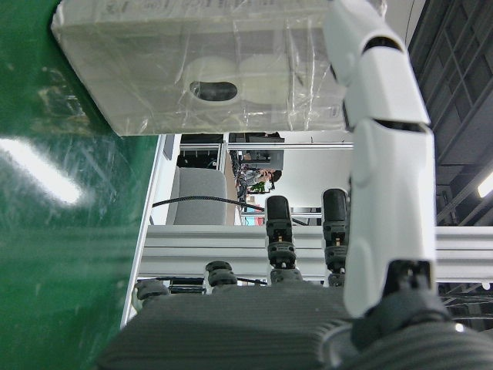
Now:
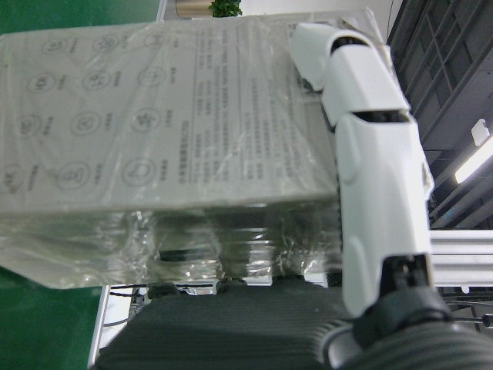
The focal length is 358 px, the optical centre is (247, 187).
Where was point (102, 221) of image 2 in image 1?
moved
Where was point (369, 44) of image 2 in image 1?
moved
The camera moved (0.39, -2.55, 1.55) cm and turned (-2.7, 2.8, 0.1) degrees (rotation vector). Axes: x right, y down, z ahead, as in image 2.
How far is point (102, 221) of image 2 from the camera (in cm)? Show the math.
In image 1: it moved, so can't triangulate
Estimated depth ≈ 12.3 cm
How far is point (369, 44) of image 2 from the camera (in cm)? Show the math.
In image 1: it moved, so can't triangulate
Estimated depth ≈ 9.9 cm
